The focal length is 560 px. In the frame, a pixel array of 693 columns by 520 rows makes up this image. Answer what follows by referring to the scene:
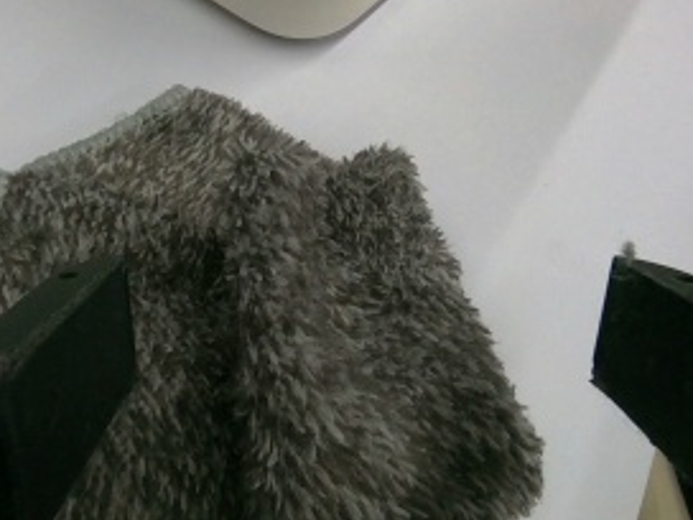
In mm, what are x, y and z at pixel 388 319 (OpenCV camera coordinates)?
(9, 14, 129)

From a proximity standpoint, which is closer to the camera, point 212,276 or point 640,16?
point 212,276

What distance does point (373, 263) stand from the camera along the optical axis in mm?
138

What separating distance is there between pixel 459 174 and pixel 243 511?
0.482ft

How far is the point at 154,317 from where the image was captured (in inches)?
4.82

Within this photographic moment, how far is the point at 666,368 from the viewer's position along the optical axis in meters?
0.082

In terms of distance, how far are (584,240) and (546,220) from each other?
1.6 centimetres

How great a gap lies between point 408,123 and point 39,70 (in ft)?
0.452

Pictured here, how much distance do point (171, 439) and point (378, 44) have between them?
18.2 cm

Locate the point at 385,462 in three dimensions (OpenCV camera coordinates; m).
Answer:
(0.007, 0.036, 0.098)

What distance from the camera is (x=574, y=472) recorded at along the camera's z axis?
170 mm

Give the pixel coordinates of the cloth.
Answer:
(286, 350)

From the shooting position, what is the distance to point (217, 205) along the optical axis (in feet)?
0.527

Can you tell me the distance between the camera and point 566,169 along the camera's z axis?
0.223 meters

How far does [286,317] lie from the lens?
0.335 feet

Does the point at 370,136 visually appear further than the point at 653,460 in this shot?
Yes

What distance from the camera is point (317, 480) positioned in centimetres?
9.4
